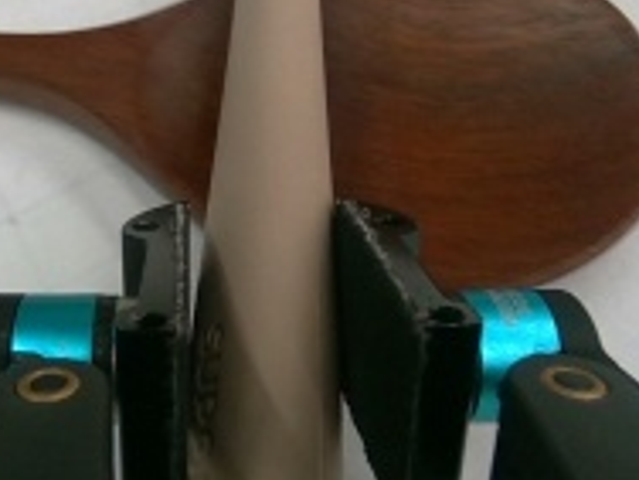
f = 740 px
distance point 324,328 and point 134,331
(in mm) No need to be exact. about 26 millimetres
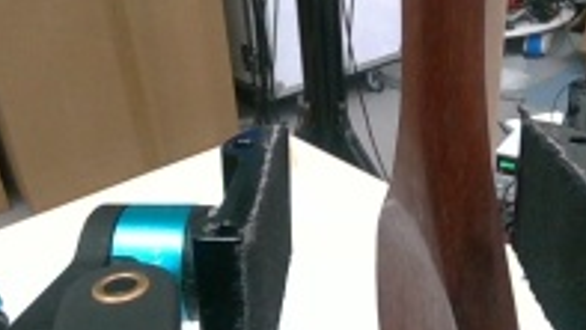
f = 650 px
distance point 108,165 and point 230,99
(in mm) No need to be exact. about 480 millimetres
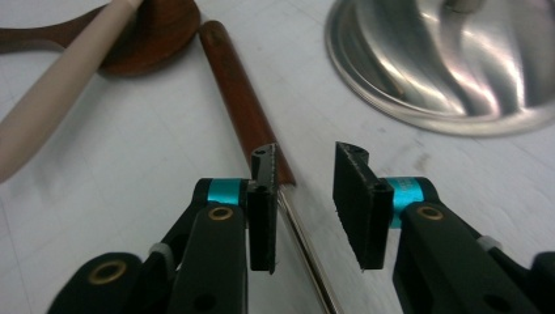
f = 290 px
distance point 115,124 and point 24,106
(in mm) No need to be exact. about 42 millimetres
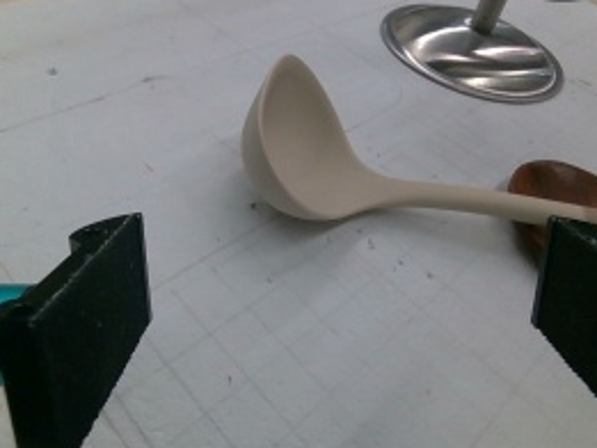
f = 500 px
distance point 213,76 and point 12,42
(in mm) No need to be exact. about 125 millimetres
